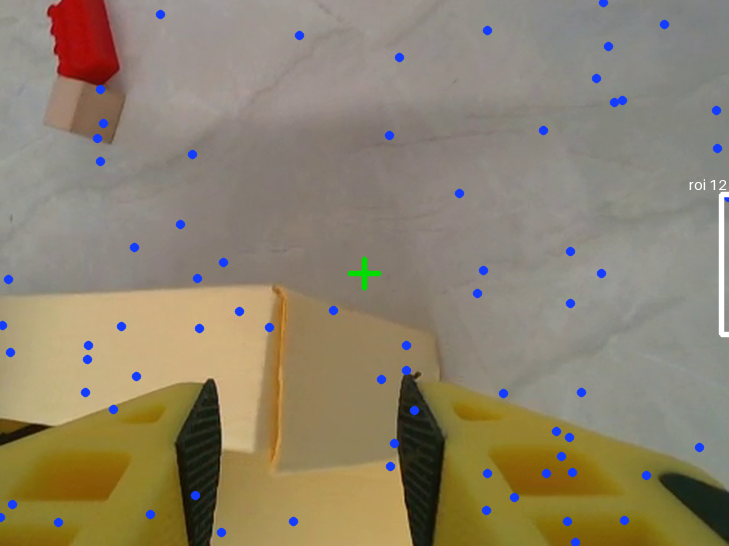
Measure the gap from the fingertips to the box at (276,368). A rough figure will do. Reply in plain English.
About 5 centimetres straight-line.
